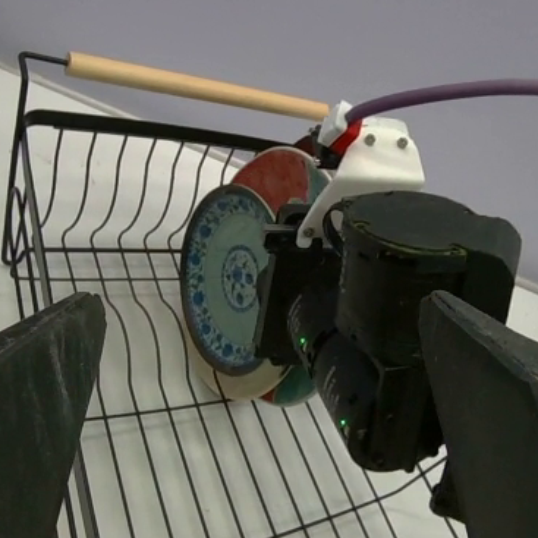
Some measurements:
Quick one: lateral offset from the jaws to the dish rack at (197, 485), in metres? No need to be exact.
0.06 to the left
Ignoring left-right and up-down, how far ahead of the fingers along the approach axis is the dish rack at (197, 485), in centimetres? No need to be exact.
5
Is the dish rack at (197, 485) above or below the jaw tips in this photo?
below
